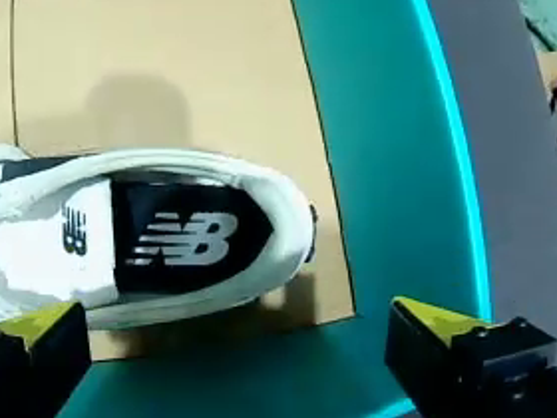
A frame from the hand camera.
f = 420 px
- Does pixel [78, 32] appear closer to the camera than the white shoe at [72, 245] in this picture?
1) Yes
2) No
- 2) No
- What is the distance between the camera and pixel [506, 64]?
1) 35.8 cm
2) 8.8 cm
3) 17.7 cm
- 1) 35.8 cm
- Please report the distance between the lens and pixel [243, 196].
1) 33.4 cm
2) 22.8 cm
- 2) 22.8 cm
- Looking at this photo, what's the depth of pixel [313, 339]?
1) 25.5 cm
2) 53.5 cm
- 1) 25.5 cm
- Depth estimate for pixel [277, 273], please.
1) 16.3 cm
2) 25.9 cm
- 1) 16.3 cm
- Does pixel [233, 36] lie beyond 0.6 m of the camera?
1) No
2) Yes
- 1) No
